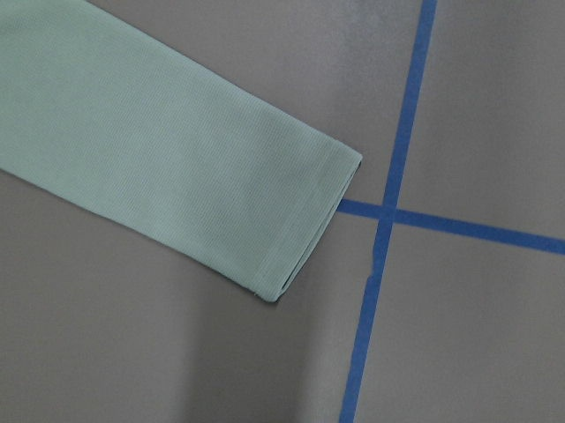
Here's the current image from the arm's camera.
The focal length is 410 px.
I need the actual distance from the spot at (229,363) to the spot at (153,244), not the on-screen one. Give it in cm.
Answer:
10.6 cm
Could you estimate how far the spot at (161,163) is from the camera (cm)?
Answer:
31.1 cm
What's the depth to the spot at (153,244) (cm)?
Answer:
31.1 cm
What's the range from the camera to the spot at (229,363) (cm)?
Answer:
30.1 cm
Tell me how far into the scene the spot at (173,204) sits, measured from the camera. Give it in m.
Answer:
0.309 m
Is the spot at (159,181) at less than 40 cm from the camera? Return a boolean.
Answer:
True
